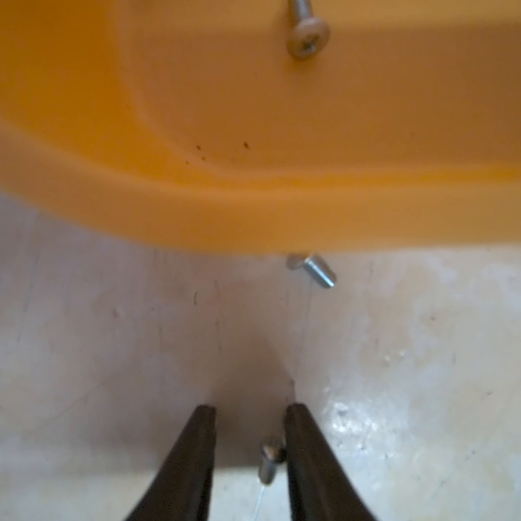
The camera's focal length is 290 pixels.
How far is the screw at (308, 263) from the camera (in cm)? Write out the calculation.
Real span ≈ 1.7 cm
Opposite edges: (291, 254), (336, 280)
Span in the image = sqrt((336 - 291)^2 + (280 - 254)^2) = 52 px
Depth = focal length * real span / span in the image = 290 * 1.7 / 52 = 9.5 cm
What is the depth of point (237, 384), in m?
0.097
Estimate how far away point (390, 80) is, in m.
0.086
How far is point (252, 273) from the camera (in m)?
0.095
